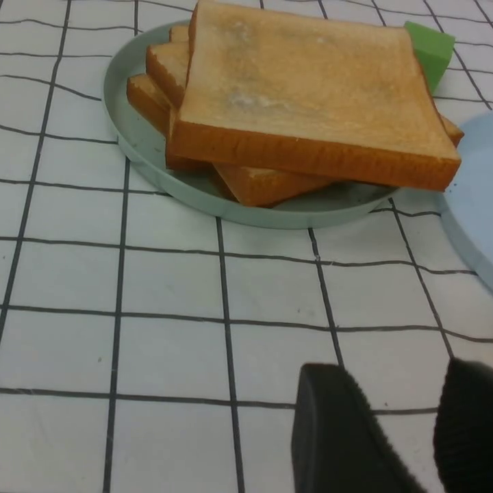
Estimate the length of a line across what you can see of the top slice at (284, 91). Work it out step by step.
True span ≈ 12.6 cm
Edges: (188, 78), (438, 113)
Apparent span = √((438 - 188)² + (113 - 78)²) = 252 px
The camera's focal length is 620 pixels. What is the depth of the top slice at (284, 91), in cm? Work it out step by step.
Distance from the camera = focal length × true span / apparent span = 620 × 12.6 / 252 = 31.0 cm
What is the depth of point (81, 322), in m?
0.268
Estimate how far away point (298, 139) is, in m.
0.281
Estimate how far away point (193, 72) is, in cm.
30.7
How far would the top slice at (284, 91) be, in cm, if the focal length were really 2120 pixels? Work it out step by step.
Distance from the camera = focal length × true span / apparent span = 2120 × 12.6 / 252 = 106.0 cm
